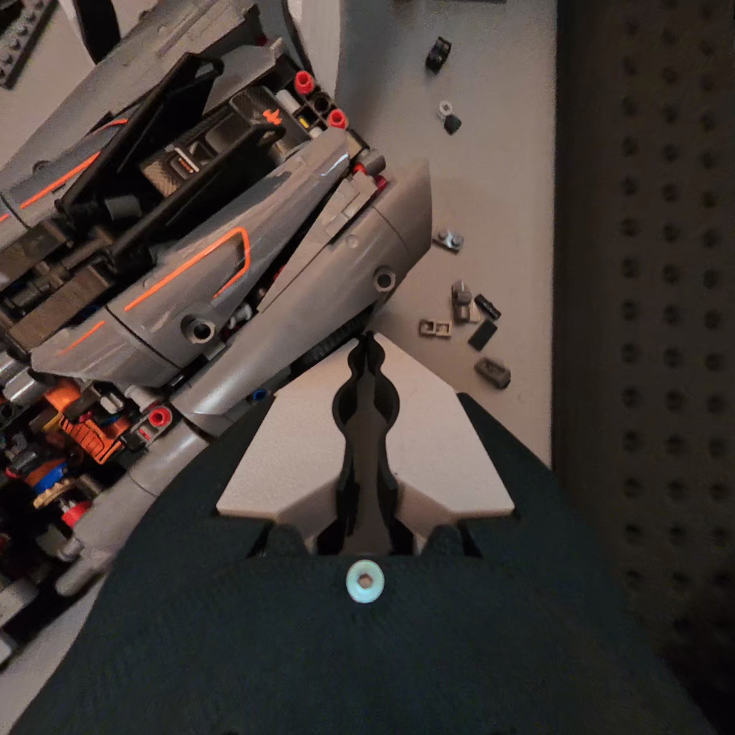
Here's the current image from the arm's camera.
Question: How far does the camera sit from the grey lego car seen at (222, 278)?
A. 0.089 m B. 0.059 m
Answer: A

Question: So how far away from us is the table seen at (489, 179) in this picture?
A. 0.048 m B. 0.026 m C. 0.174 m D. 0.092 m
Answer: C

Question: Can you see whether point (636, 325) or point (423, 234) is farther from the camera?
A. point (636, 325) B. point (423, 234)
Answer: A

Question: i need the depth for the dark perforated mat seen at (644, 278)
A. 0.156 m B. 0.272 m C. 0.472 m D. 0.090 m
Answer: A

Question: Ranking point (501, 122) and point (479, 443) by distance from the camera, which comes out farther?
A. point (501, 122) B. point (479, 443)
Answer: A

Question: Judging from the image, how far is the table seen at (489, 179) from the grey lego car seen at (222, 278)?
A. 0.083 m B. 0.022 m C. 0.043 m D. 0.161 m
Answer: D

